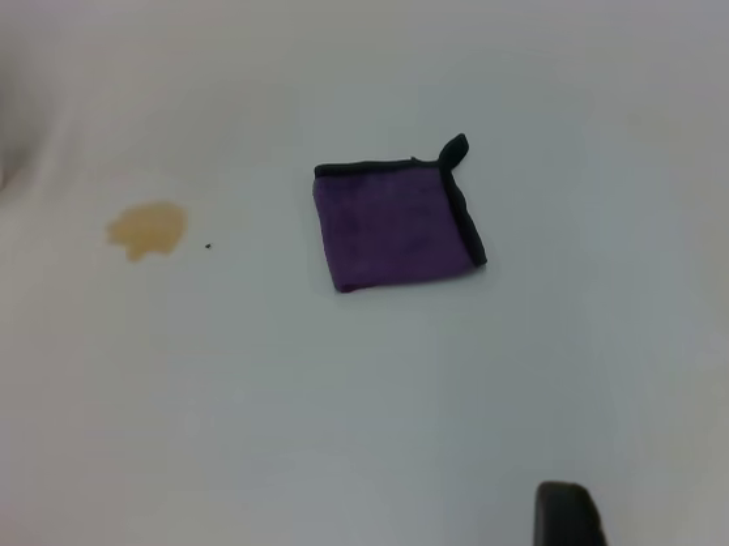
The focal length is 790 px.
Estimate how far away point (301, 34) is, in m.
0.71
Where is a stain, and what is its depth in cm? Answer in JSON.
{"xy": [148, 229], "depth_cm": 59.4}
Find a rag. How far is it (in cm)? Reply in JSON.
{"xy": [393, 229], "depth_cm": 59.0}
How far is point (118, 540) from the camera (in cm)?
47.3
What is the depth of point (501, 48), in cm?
70.2
